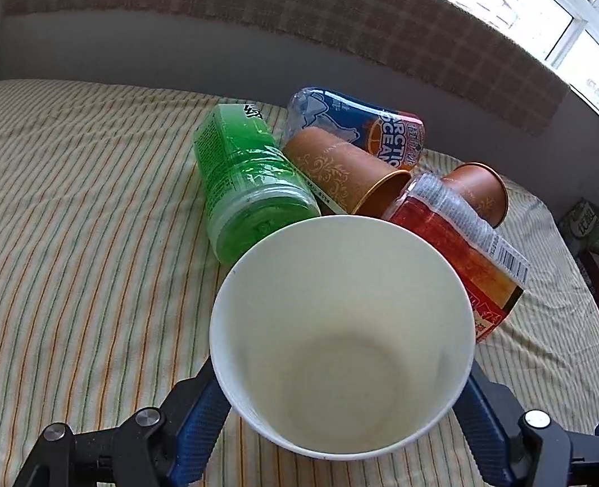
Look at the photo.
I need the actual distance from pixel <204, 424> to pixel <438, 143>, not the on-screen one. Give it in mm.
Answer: 551 mm
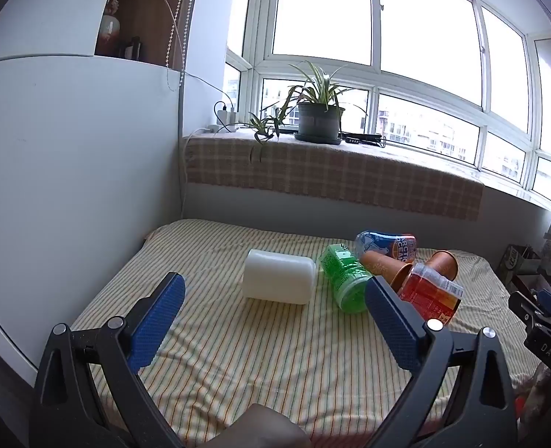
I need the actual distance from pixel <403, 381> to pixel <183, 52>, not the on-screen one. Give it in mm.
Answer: 795 mm
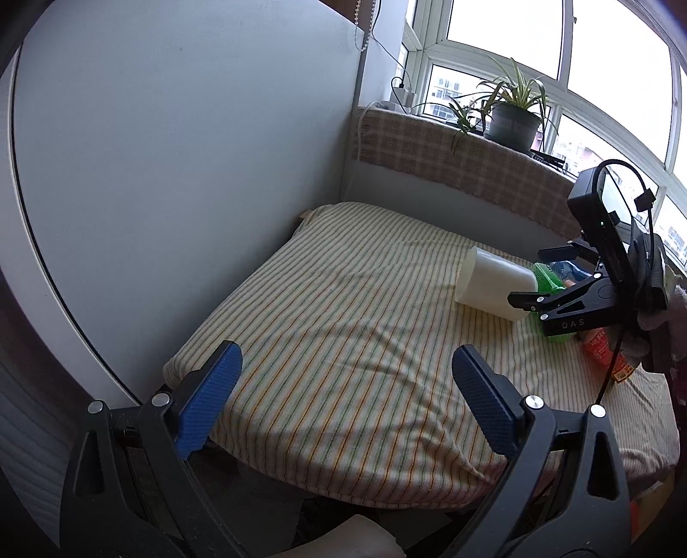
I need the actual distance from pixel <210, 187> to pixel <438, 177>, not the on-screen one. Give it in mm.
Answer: 462 mm
